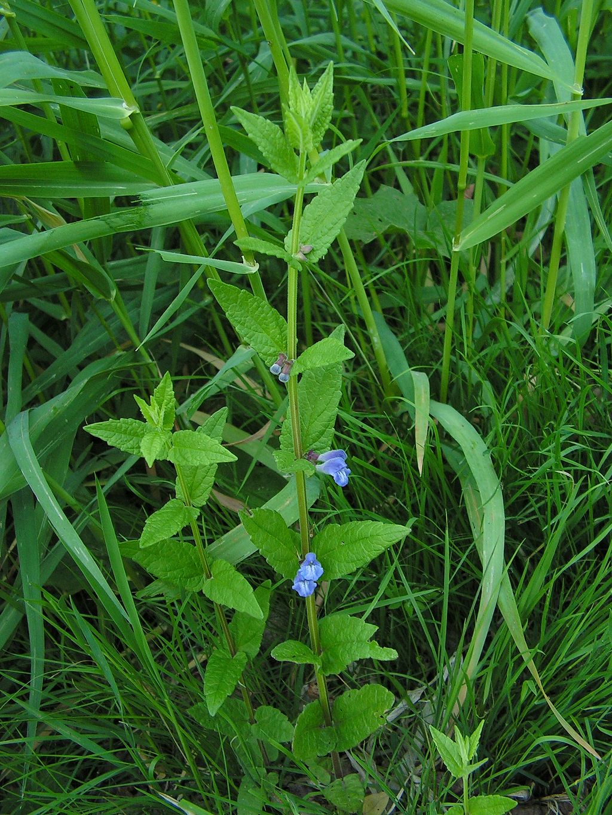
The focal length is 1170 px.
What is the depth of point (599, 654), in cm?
58.8
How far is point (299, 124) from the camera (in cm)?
46.2
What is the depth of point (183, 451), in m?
0.512
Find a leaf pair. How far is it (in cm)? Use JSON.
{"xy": [324, 544], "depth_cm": 54.8}
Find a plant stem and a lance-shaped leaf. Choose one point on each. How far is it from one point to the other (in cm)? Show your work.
Plant stem: pixel (297, 445), depth ≈ 52.8 cm
Lance-shaped leaf: pixel (313, 414), depth ≈ 54.1 cm
Difference in the image plane ≈ 1.6 cm
Depth difference = 54.1 − 52.8 = 1.3 cm
Straight-line distance = √(difference in the image plane² + depth difference²) = √(1.6² + 1.3²) = 2.1 cm
